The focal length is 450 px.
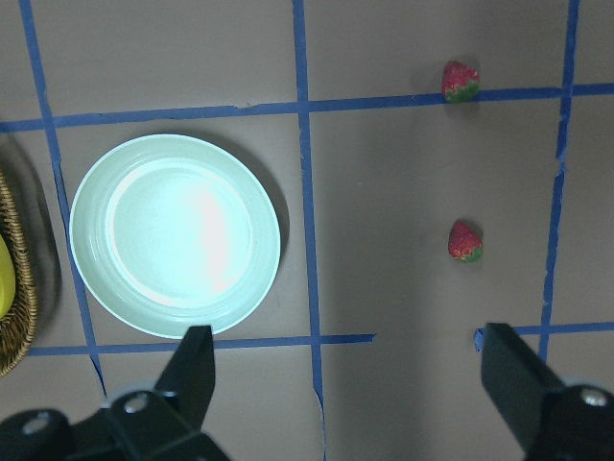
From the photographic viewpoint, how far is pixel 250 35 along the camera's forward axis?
15.52 inches

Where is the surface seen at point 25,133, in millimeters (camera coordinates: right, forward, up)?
(-271, 419, 89)

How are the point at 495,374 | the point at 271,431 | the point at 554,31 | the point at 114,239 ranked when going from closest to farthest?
the point at 495,374, the point at 554,31, the point at 114,239, the point at 271,431

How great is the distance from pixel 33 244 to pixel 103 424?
0.42 m

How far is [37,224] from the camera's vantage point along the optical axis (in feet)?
1.45

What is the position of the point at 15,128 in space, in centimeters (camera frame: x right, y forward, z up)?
(-28.0, 41.8, 9.4)

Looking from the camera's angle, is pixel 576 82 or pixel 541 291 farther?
pixel 541 291

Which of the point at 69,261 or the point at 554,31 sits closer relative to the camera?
the point at 554,31

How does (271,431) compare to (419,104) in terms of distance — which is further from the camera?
(271,431)

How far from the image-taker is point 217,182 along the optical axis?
0.42 metres

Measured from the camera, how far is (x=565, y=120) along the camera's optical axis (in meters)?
0.41

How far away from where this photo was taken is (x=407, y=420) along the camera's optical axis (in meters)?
0.50

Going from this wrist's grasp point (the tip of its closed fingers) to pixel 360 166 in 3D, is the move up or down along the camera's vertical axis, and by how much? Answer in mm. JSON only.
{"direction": "up", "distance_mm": 97}

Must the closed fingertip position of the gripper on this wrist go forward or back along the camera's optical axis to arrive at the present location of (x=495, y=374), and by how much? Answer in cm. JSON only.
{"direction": "back", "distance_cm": 2.3}

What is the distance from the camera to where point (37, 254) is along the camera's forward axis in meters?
0.45

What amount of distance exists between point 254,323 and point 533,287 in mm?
288

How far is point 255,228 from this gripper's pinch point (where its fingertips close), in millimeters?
283

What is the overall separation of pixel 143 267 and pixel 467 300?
329mm

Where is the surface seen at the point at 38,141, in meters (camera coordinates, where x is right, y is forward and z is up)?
(-0.260, 0.421, 0.082)

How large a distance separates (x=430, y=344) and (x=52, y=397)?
16.45 inches

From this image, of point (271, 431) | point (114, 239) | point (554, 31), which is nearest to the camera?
point (554, 31)

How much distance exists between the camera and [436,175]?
1.397 feet

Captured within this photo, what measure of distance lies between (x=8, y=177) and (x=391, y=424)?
0.47 m

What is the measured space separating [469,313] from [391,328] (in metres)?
0.08

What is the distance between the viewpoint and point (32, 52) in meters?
0.40

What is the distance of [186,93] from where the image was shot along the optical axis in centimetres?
40.8

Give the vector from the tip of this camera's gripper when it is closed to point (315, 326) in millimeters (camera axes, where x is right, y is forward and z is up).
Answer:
(-11, 310, -63)
